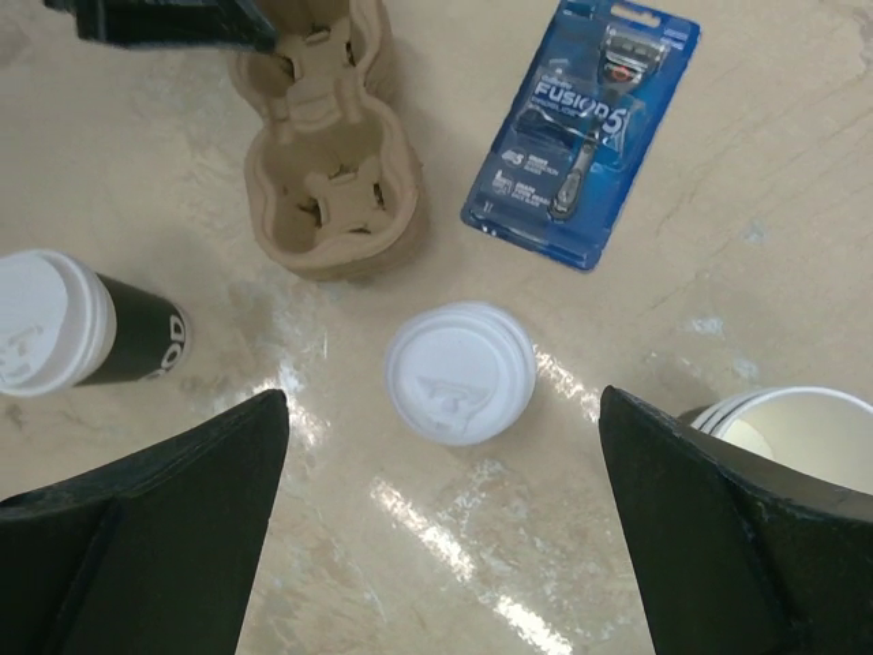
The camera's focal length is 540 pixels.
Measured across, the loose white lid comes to 97 millimetres.
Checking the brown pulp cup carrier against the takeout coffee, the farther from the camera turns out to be the brown pulp cup carrier.
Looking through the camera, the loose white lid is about 358 millimetres away.
